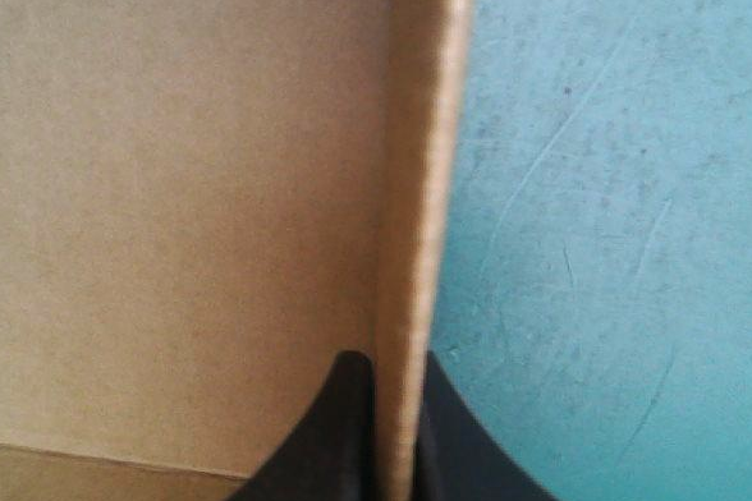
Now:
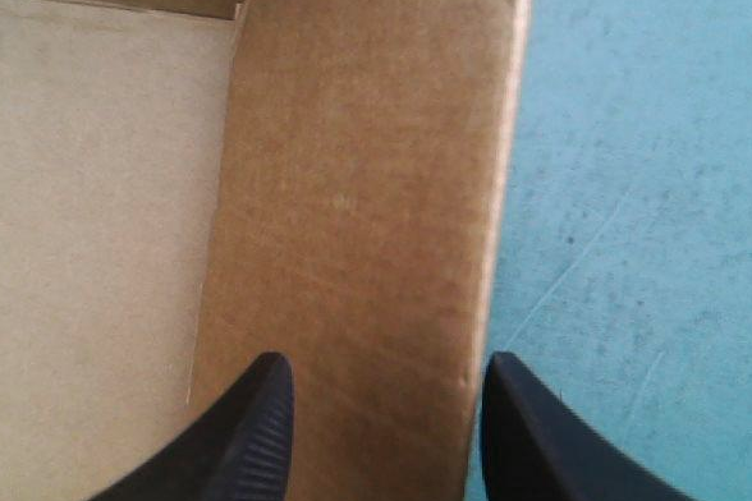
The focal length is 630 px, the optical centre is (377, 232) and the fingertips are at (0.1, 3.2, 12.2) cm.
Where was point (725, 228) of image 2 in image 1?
[729, 65]
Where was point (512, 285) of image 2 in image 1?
[509, 144]
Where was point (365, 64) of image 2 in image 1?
out of view
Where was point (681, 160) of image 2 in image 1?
out of view
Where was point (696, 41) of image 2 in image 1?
out of view
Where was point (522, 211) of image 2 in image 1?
[515, 64]
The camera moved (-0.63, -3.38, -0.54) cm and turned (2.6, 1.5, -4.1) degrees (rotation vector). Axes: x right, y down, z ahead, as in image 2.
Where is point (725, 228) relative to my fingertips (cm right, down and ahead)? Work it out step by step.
In image 1: (729, 65)
Lens distortion: small
Without the rotation = (729, 65) rotated by (-2.6, -1.5, 4.1) degrees = (714, 122)
Shift in y = 122 - 228 = -106 px
Pixels from centre = 122 - 232 = -110 px
Depth = (focal length × move down - pixels from centre × move ahead) / shift = (630 × (-3.38) - (-110) × (-0.54)) / (-106) = (-2129.4 - 59.4) / (-106) = -2188.8 / (-106) = 20.6 cm
Right of the camera = (x - centre x) × depth / focal length = (725 - 377) × 20.6 / 630 = 11.4 cm
Down from the camera = (y - centre y) × depth / focal length = (228 - 232) × 20.6 / 630 = -0.1 cm
From the fingertips = (right, down, depth) - fingertips = (11.4, -0.1, 20.6) - (0.1, 3.2, 12.2) = (11.3, -3.3, 8.4) cm
Between the fingers? no
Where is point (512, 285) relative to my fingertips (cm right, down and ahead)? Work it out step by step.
In image 1: (509, 144)
Lens distortion: small
Without the rotation = (509, 144) rotated by (-2.6, -1.5, 4.1) degrees = (496, 182)
Shift in y = 182 - 285 = -103 px
Pixels from centre = 182 - 232 = -50 px
Depth = (focal length × move down - pixels from centre × move ahead) / shift = (630 × (-3.38) - (-50) × (-0.54)) / (-103) = (-2129.4 - 27) / (-103) = -2156.4 / (-103) = 20.9 cm
Right of the camera = (x - centre x) × depth / focal length = (512 - 377) × 20.9 / 630 = 4.5 cm
Down from the camera = (y - centre y) × depth / focal length = (285 - 232) × 20.9 / 630 = 1.8 cm
From the fingertips = (right, down, depth) - fingertips = (4.5, 1.8, 20.9) - (0.1, 3.2, 12.2) = (4.4, -1.4, 8.7) cm
Between the fingers? no
